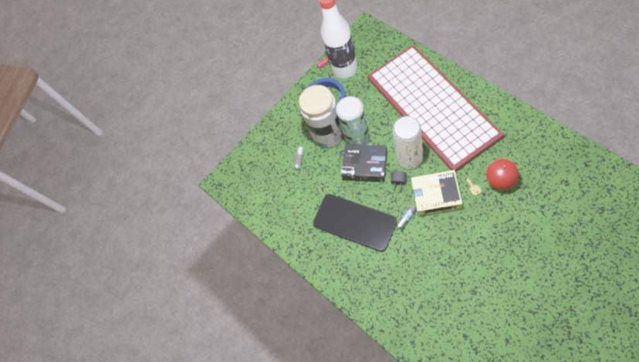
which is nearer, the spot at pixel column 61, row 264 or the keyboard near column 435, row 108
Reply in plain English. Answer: the keyboard near column 435, row 108
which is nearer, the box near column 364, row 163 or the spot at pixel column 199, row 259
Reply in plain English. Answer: the box near column 364, row 163
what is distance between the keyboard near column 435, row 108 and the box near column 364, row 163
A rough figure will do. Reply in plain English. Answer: Best guess: 20 cm.
